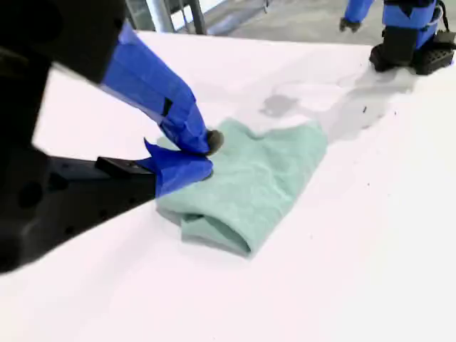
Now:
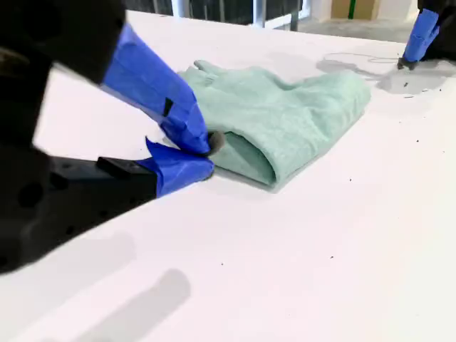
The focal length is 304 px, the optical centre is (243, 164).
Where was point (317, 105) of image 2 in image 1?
[281, 167]
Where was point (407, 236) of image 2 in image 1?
[351, 293]
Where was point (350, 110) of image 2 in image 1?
[310, 164]
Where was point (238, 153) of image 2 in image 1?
[219, 231]
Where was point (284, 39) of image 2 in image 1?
[254, 53]
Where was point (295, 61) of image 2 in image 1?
[265, 87]
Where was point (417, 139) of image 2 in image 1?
[370, 183]
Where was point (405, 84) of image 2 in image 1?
[364, 109]
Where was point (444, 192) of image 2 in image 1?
[383, 242]
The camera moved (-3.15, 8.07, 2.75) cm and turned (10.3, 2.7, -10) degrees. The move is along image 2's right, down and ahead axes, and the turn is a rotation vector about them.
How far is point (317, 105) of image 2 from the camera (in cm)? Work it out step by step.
Match in image 1: (281, 167)
Lens distortion: too large to triangulate
Estimated depth: about 17.9 cm
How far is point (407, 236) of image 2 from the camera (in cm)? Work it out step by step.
Match in image 1: (351, 293)
Lens distortion: too large to triangulate
Estimated depth: about 12.3 cm
